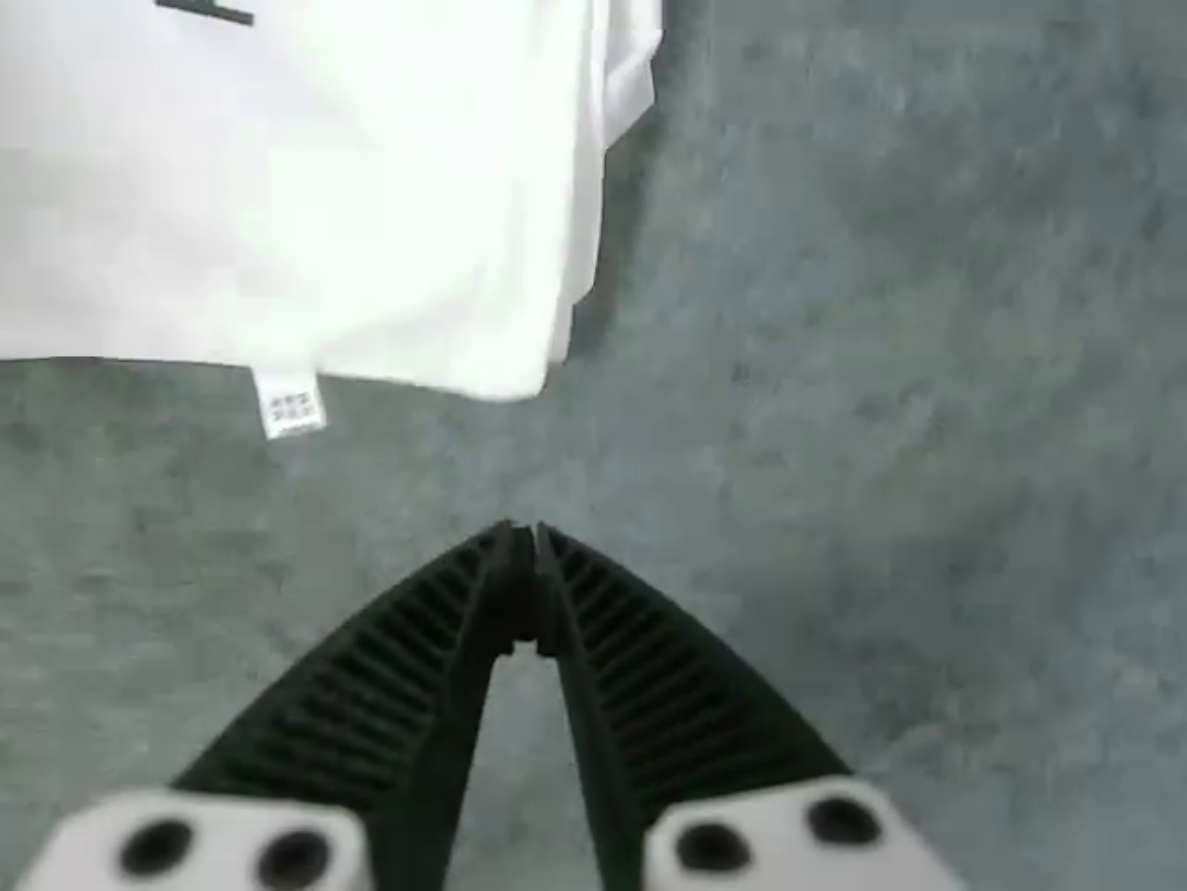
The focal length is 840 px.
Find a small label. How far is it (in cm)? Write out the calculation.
Location: (288, 411)
Edges: (258, 404), (319, 391)
Span in the image = √((319 - 258)² + (404 - 391)²) = 62 px
True span ≈ 1.7 cm
Distance from the camera = focal length × true span / span in the image = 840 × 1.7 / 62 = 23.0 cm
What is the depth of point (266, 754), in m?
0.085
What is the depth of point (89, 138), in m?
0.201
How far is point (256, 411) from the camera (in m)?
0.225
